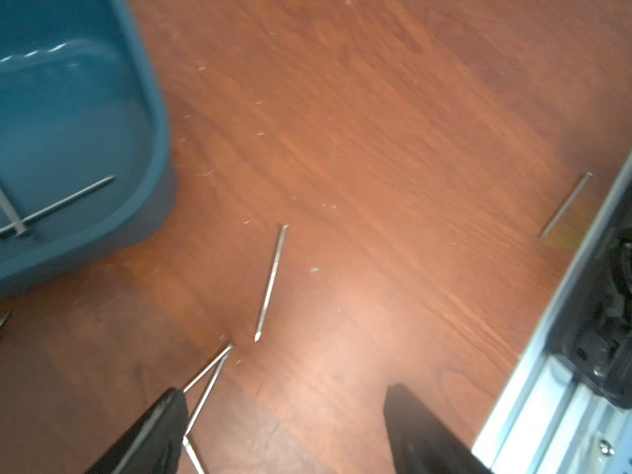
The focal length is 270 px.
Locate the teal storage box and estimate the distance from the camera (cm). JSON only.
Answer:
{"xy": [157, 123], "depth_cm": 11.6}

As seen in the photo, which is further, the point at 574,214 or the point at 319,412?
the point at 574,214

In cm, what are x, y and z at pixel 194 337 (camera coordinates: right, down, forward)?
(-8.1, 6.2, 16.6)

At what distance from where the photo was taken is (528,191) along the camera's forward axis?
0.810ft

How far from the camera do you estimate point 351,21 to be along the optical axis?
234 mm

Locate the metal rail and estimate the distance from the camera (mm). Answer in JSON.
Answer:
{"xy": [521, 414], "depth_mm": 211}

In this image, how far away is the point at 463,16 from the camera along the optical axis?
0.264 m

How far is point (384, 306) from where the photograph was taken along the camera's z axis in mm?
200

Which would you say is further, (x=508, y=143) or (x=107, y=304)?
(x=508, y=143)

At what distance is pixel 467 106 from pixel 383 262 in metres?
0.153

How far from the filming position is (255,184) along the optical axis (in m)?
0.191

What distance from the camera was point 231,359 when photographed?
0.169m

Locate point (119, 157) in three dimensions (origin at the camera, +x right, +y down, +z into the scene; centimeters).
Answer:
(-13.5, -5.1, 17.0)

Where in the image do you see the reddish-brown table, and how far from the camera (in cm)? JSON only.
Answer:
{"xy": [387, 164], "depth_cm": 22.0}

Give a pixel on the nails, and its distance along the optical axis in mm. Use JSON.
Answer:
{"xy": [271, 283], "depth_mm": 183}

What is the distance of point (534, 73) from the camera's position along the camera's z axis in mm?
271

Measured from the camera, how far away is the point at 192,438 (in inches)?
6.16

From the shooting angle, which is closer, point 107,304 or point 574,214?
point 107,304

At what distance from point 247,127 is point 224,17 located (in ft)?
0.292

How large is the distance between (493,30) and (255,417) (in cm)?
36.8

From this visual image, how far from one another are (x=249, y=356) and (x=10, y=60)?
0.251 metres
